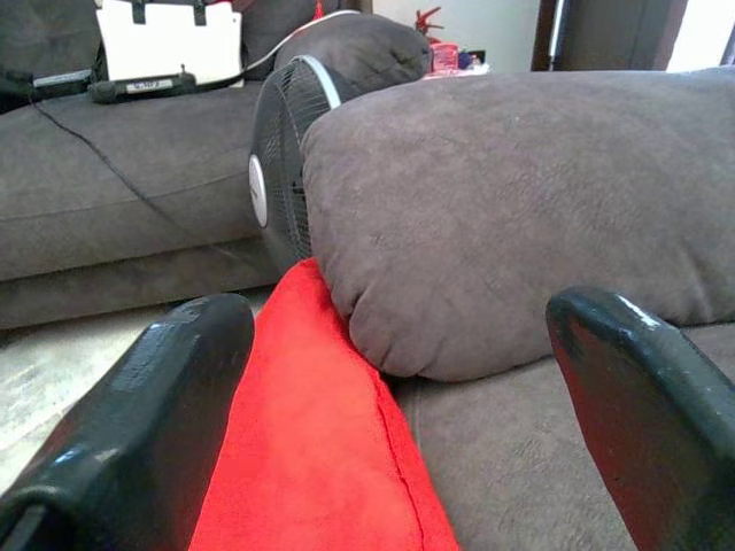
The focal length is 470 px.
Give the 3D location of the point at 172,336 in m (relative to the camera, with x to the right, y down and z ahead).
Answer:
(-0.031, 0.011, 0.074)

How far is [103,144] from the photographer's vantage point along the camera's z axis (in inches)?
31.82

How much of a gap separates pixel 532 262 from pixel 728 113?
0.224 m

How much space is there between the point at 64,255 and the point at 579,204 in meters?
0.863

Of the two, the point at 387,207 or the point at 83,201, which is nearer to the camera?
the point at 387,207

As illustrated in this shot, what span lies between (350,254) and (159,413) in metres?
0.247

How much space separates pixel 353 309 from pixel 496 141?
154 millimetres

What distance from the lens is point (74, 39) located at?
1.080 metres

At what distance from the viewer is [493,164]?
1.028ft

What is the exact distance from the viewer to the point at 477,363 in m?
0.301

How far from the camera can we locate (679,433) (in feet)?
0.207

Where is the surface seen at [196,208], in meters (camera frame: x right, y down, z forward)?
(-0.303, -0.109, 0.831)

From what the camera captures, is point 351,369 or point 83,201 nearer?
point 351,369

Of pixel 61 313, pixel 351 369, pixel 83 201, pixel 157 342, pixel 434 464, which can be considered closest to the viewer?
pixel 157 342

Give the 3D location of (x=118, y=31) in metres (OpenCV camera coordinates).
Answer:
(-0.528, -0.507, 0.990)

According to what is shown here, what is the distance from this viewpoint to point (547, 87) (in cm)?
37.2

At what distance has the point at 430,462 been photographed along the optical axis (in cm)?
26.9

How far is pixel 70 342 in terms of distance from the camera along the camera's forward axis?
99.4 cm

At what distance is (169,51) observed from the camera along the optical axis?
100.1 cm

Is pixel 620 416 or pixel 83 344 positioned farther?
pixel 83 344

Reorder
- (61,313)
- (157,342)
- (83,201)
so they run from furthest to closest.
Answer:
(61,313) → (83,201) → (157,342)

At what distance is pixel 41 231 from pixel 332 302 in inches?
27.43

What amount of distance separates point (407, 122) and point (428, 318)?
147mm
